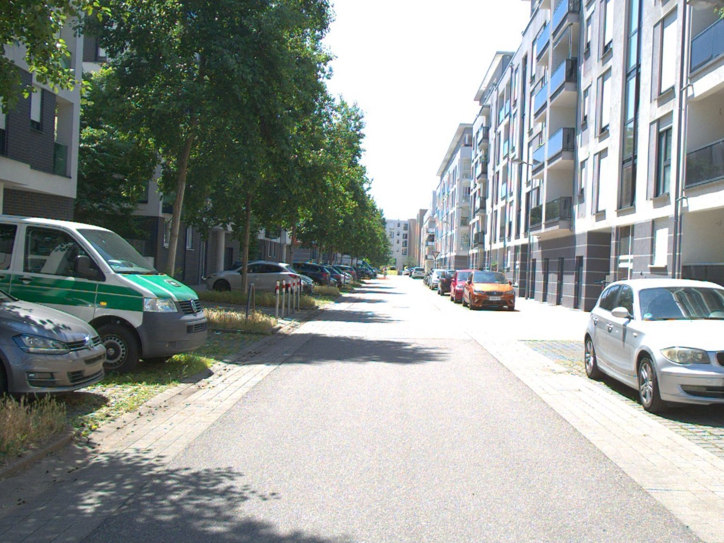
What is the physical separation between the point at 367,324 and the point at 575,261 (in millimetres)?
14284

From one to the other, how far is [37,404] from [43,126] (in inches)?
716

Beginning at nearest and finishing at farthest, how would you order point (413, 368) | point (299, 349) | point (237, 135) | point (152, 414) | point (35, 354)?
point (35, 354)
point (152, 414)
point (413, 368)
point (299, 349)
point (237, 135)

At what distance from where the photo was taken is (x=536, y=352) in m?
14.5

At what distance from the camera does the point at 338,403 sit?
8.66m

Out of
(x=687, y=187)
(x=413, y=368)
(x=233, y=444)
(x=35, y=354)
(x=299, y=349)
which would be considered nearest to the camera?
(x=233, y=444)

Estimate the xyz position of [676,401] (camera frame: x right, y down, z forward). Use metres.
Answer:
(3.38, 1.33, 8.16)

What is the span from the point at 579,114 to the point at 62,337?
93.1 feet

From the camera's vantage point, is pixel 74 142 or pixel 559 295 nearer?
pixel 74 142

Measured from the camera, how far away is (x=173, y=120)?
57.5ft

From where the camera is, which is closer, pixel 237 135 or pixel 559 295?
pixel 237 135

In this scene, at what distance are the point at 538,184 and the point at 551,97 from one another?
6405 millimetres

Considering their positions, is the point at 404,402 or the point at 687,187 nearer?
the point at 404,402

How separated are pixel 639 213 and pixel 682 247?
13.6 feet

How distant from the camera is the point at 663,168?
22.0m

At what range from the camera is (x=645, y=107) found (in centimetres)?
2367

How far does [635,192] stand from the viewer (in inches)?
950

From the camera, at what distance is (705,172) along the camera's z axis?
65.7ft

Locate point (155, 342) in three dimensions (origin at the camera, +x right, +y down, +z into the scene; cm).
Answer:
(-266, 87, 1016)

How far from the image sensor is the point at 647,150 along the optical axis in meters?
23.2

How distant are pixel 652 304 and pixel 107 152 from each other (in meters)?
22.3

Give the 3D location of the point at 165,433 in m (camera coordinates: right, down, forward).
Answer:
(-1.80, 1.42, 7.21)

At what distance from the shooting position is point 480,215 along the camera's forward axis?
68.2m
